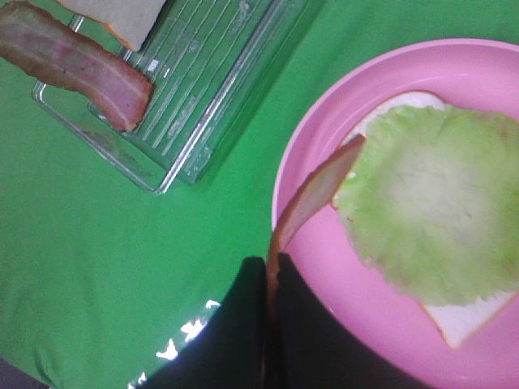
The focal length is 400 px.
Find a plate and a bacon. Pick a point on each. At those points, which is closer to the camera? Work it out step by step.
Plate: pixel (473, 73), depth ≈ 25.3 cm
Bacon: pixel (54, 54), depth ≈ 29.3 cm
Compare the depths: 25.3 < 29.3
Closer: plate
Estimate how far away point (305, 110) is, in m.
0.297
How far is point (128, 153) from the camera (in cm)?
31.8
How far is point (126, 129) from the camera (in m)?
0.331
